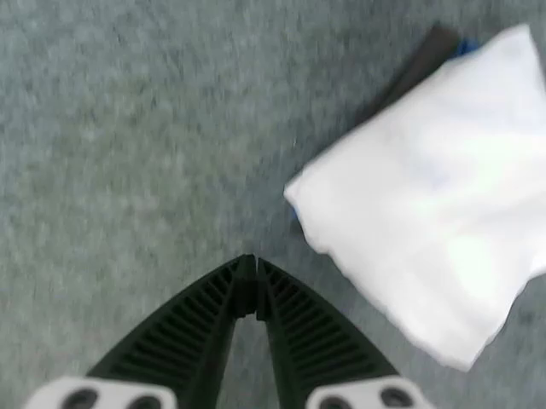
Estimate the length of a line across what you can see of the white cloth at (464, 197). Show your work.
Actual span ≈ 12.5 cm
Opposite edges: (395, 104), (526, 280)
Span in pixels = √((526 − 395)² + (280 − 104)²) = 219 px
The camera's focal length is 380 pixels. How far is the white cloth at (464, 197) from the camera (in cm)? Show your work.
Distance = focal length × actual span ÷ span in pixels = 380 × 12.5 ÷ 219 = 21.7 cm
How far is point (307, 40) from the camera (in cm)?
26.7
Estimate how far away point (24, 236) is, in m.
0.268
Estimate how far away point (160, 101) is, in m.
0.263
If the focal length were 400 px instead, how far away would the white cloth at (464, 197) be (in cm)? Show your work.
Distance = focal length × actual span ÷ span in pixels = 400 × 12.5 ÷ 219 = 22.8 cm
